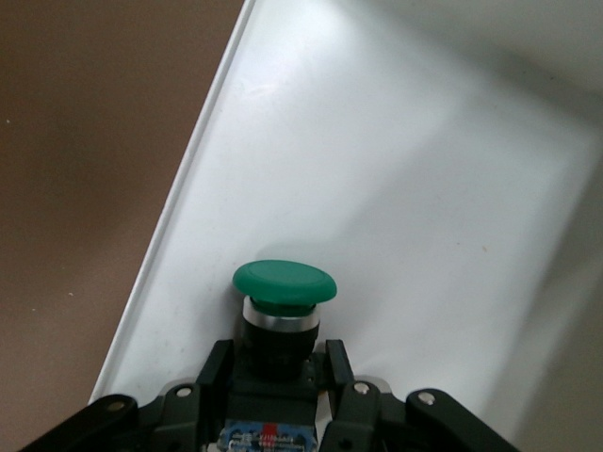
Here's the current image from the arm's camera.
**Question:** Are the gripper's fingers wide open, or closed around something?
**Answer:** Closed around something

**Question:** Range to the button located at (283, 288) (millimeters)? Digits only.
**Answer:** 139

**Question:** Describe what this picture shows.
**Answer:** A black gripper has a green mushroom-shaped push button between its fingers, above a white tray on a brown surface.

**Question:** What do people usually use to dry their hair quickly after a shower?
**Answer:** A hair dryer

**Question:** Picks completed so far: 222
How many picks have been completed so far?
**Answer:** 222 picks have been completed so far.

**Question:** Please determine how far apart the spot at (220, 52) and the button located at (283, 288) are. (Unit: millimeters) Digits only.
**Answer:** 115

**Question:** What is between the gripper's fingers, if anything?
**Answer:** A green push button

